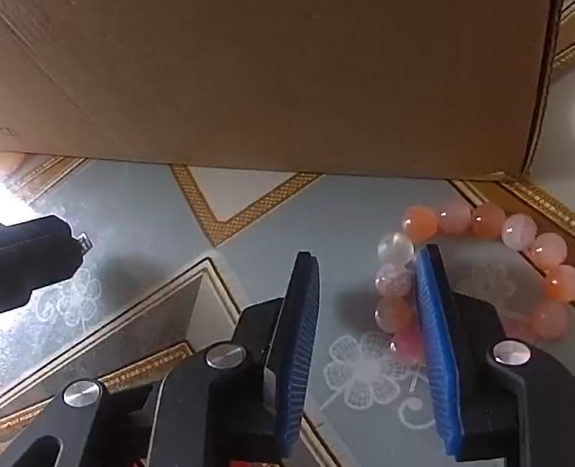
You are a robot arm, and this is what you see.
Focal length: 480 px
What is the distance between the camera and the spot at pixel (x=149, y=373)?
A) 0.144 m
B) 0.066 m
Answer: A) 0.144 m
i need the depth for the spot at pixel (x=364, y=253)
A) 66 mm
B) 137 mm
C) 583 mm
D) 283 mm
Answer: B) 137 mm
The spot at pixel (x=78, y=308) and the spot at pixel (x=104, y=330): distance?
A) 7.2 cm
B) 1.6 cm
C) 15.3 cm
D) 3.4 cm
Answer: B) 1.6 cm
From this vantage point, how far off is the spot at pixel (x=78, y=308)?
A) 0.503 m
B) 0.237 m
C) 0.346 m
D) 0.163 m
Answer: D) 0.163 m
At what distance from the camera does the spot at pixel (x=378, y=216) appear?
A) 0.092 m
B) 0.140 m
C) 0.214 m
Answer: B) 0.140 m
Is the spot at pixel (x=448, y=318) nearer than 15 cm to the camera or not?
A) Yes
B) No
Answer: A) Yes
